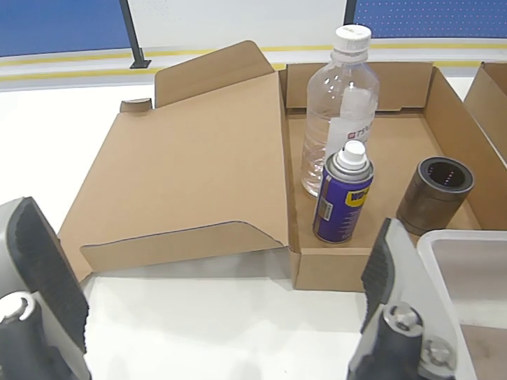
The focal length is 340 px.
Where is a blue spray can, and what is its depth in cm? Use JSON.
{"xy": [347, 173], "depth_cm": 28.8}
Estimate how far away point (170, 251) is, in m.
0.304
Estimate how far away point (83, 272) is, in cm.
35.1
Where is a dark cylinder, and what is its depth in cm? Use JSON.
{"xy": [440, 184], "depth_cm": 33.2}
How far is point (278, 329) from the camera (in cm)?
30.5
